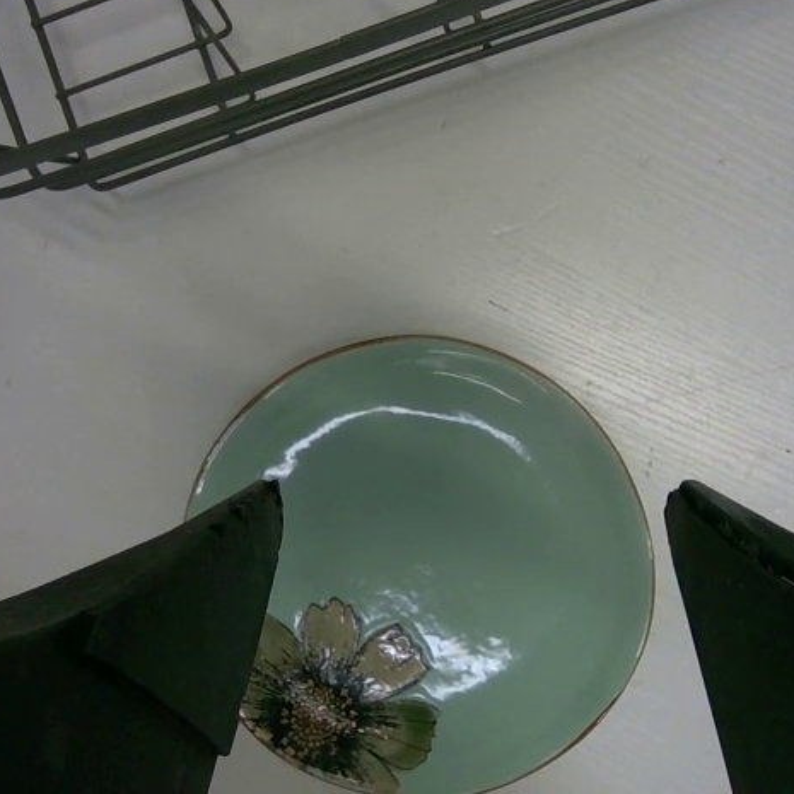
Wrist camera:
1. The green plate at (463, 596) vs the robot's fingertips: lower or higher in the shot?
Lower
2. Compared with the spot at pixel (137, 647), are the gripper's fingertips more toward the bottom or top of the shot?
Top
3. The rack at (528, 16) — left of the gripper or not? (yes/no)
No
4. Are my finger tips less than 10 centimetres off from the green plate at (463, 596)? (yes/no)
No
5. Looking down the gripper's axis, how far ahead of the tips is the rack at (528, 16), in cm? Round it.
About 22 centimetres
